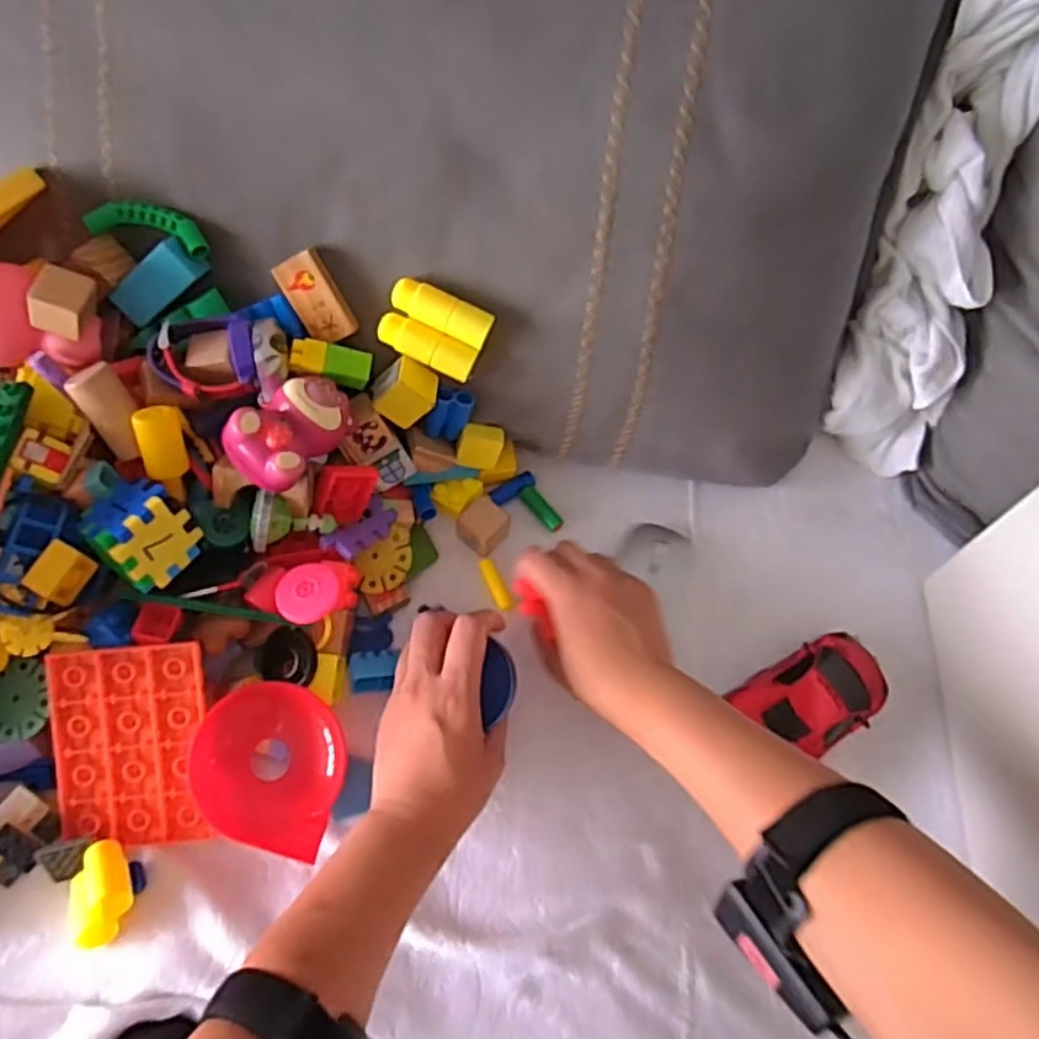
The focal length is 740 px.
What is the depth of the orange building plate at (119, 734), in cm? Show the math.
Opposite edges: (131, 646), (132, 849)
Physical span ≈ 12.8 cm
Span in the image = √((132 − 131)² + (849 − 646)²) = 203 px
Depth = focal length × physical span ÷ span in the image = 740 × 12.8 ÷ 203 = 46.7 cm
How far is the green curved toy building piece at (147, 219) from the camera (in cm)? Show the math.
Opposite edges: (83, 216), (209, 246)
Physical span ≈ 8.5 cm
Span in the image = √((209 − 83)² + (246 − 216)²) = 130 px
Depth = focal length × physical span ÷ span in the image = 740 × 8.5 ÷ 130 = 48.4 cm
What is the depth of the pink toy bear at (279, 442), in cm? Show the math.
Opposite edges: (235, 469), (335, 384)
Physical span ≈ 8.1 cm
Span in the image = √((335 − 235)² + (469 − 384)²) = 131 px
Depth = focal length × physical span ÷ span in the image = 740 × 8.1 ÷ 131 = 45.8 cm
